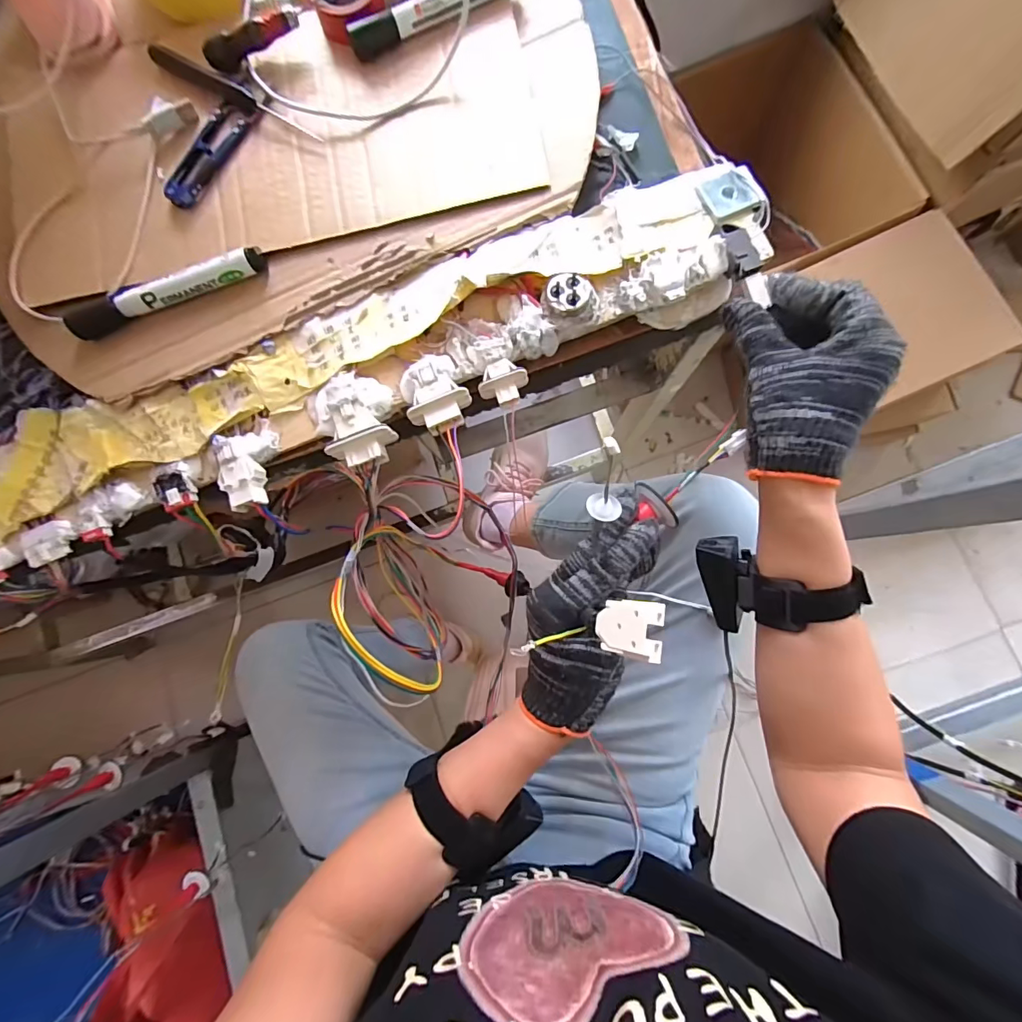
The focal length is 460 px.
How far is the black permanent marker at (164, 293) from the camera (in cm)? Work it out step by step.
Edge pixels: (68, 330), (264, 254)
True size across the line of sight ≈ 14.6 cm
Size in the image = sqrt((264 - 68)^2 + (330 - 254)^2) = 210 px
Distance = focal length * true size / size in the image = 460 * 14.6 / 210 = 32.0 cm
